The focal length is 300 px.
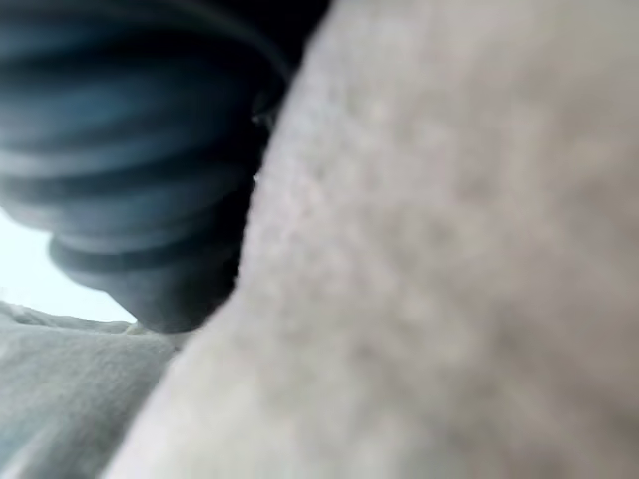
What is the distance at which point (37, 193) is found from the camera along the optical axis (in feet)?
0.159

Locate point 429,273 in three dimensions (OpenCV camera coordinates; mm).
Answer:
(19, 6, 52)

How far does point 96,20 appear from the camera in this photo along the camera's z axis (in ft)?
0.126

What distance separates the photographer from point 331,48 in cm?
5.8

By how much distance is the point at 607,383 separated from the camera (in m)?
0.037

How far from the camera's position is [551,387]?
0.040 meters

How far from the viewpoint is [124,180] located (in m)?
0.050

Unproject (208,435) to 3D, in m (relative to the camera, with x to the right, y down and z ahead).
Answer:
(-0.020, 0.035, 0.052)

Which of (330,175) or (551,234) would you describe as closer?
(551,234)

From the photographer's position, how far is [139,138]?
1.87 inches

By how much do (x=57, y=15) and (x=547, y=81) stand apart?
7.0 centimetres

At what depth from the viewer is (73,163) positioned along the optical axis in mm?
48

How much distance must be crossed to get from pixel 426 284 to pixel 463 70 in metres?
0.037

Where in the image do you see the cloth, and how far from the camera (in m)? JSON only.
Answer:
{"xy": [449, 249], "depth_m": 0.051}

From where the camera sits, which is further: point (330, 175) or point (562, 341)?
point (330, 175)

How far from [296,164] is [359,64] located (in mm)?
24
